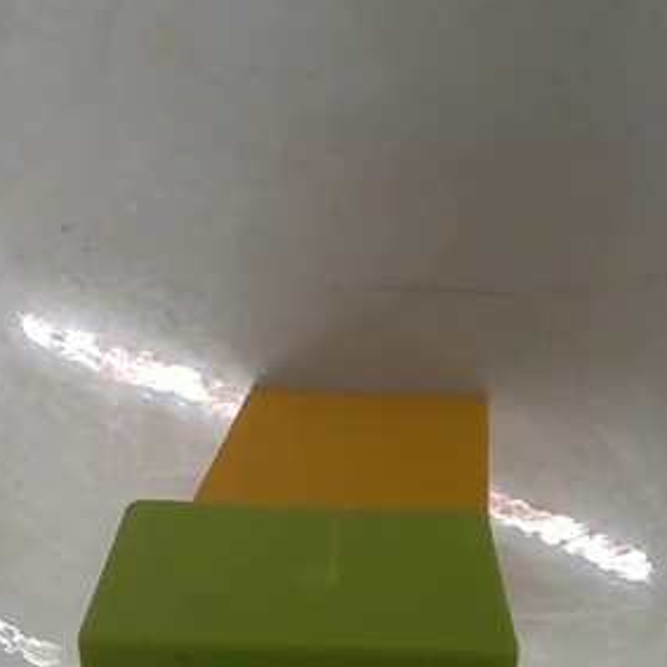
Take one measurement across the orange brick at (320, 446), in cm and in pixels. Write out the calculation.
Actual size ≈ 3.1 cm
Opposite edges: (225, 441), (486, 456)
Size in pixels = √((486 − 225)² + (456 − 441)²) = 261 px
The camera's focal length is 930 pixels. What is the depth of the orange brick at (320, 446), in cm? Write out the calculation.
Distance from the camera = focal length × actual size / size in pixels = 930 × 3.1 / 261 = 11.0 cm
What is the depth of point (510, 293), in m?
0.110
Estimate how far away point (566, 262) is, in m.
0.107
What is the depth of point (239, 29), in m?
0.102
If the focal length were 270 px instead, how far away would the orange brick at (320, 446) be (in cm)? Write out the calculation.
Distance from the camera = focal length × actual size / size in pixels = 270 × 3.1 / 261 = 3.2 cm
